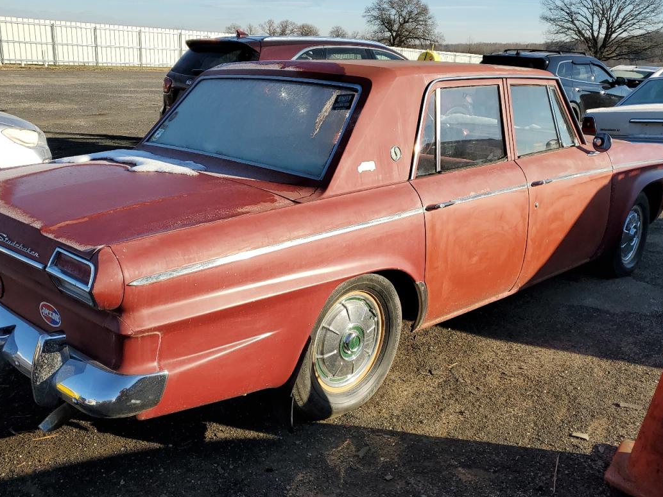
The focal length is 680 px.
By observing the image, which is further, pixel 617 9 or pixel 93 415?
pixel 617 9

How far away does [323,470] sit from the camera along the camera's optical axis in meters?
2.91

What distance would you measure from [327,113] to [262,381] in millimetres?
1360

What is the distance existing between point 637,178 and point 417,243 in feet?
8.69

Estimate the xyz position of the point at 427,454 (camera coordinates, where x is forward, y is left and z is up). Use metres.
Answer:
(3.05, -0.43, -0.92)

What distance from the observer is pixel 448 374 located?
12.6ft

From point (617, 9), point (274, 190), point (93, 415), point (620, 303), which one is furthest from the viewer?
point (617, 9)

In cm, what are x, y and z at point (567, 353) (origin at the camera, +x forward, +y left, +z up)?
(415, -142, -64)

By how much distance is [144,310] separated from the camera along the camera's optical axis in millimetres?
2389

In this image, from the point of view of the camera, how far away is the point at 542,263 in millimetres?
4293

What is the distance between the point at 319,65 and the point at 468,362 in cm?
189

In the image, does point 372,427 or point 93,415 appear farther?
point 372,427

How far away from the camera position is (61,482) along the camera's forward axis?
8.98 feet

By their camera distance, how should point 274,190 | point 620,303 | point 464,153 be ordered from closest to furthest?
1. point 274,190
2. point 464,153
3. point 620,303

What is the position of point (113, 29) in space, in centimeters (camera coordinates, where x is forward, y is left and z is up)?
(3490, 1143, 1153)

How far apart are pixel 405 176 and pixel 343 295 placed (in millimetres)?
726

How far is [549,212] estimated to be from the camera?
420 cm

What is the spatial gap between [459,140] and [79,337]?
2.24 metres

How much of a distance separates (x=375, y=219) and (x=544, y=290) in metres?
2.58

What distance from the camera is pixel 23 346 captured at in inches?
106

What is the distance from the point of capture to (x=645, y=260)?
599 cm

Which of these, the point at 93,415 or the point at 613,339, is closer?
the point at 93,415

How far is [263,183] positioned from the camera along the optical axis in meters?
3.16
